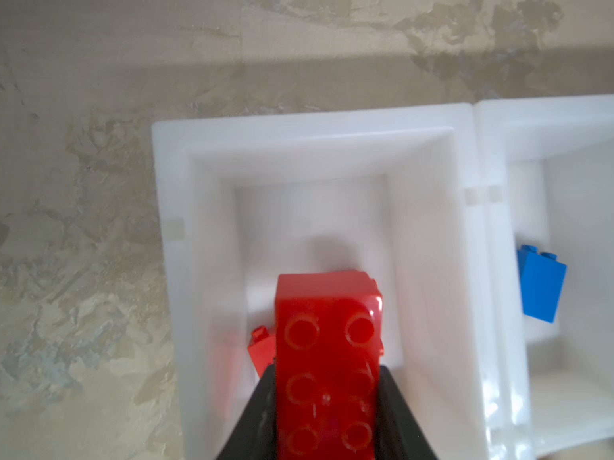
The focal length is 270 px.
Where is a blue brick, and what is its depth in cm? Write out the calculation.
Position in the image: (541, 271)
Edges: (528, 315), (543, 252)
Size in the image = √((543 − 528)² + (315 − 252)²) = 65 px
Real size ≈ 4.0 cm
Depth = focal length × real size / size in the image = 270 × 4.0 / 65 = 16.6 cm
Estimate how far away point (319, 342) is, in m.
0.07
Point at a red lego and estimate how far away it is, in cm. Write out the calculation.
Position in the image: (327, 304)
Edges: (276, 373), (378, 373)
Size in the image = 378 − 276 = 102 px
Real size ≈ 2.9 cm
Depth = focal length × real size / size in the image = 270 × 2.9 / 102 = 7.7 cm
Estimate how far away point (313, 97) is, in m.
0.18
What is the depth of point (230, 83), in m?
0.17
